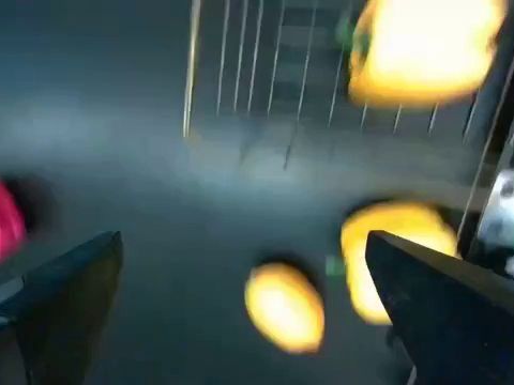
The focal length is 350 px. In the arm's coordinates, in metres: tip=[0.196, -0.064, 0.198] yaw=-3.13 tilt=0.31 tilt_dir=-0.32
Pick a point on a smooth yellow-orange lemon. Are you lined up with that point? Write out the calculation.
Smooth yellow-orange lemon: pixel (284, 305)
Going straight down, the gripper lands at: (304, 154)
Error right in the image ~ -0.006 m
Error up in the image ~ -0.124 m
Image right, in the arm's axes = (cos(yaw), sin(yaw)) = (cos(-3.13), sin(-3.13)) = (-1.000, -0.012)
Image up, in the arm's axes = (-sin(yaw), cos(yaw)) = (0.012, -1.000)
Move = error right * image right + error up * image up = -0.006 * (-1.000, -0.012) + (-0.124) * (0.012, -1.000) = (0.005, 0.124) m
New position = tip + move = (0.196, -0.064) + (0.005, 0.124) = (0.201, 0.060) m
Distance to move = sqrt(0.005**2 + 0.124**2) = 0.124 m
Lined up (within 0.02 m)? 0.124 >= 0.02, so no
